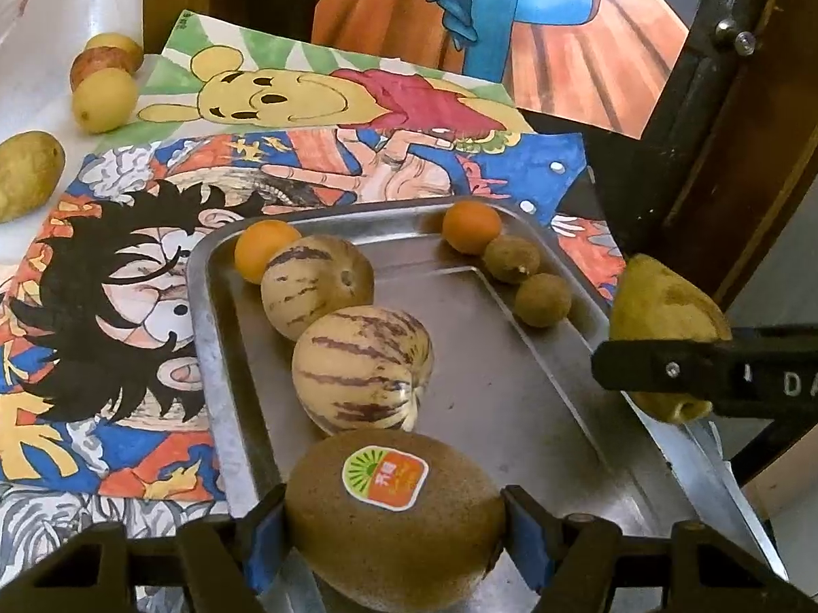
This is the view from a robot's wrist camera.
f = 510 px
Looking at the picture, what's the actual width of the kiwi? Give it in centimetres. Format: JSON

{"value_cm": 5.8}

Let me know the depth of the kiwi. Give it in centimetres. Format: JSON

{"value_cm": 11.4}

